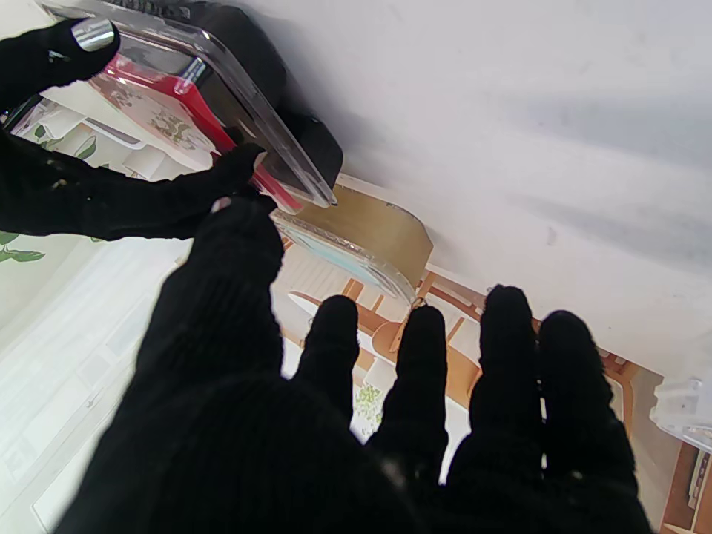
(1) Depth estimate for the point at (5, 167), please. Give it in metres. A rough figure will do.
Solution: About 0.18 metres.
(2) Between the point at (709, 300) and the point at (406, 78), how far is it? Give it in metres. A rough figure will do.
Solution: Close to 0.21 metres.
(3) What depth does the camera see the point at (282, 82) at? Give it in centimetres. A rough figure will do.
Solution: 23 centimetres, roughly.
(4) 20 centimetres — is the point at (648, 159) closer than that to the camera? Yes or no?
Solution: Yes.
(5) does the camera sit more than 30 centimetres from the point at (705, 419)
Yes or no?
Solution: No.
